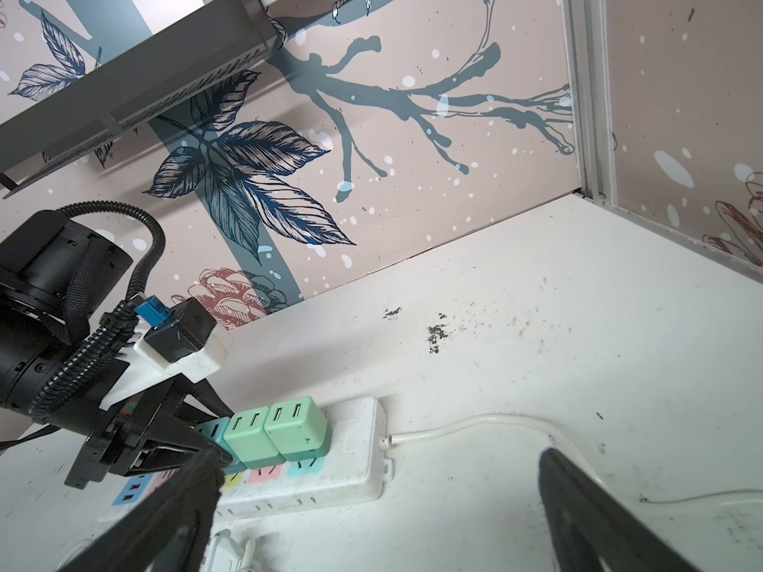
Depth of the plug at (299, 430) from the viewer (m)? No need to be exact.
~0.25m
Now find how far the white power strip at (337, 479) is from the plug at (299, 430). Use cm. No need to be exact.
~5cm
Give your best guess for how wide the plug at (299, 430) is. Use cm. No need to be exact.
~5cm
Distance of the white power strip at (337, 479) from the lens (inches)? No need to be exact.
~10in
